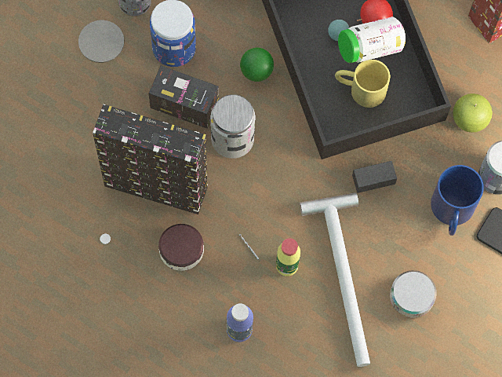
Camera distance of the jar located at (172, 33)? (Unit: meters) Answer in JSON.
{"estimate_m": 2.98}
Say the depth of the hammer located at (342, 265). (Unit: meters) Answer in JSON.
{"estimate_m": 2.95}
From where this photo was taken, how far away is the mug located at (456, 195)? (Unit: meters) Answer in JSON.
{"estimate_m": 3.02}
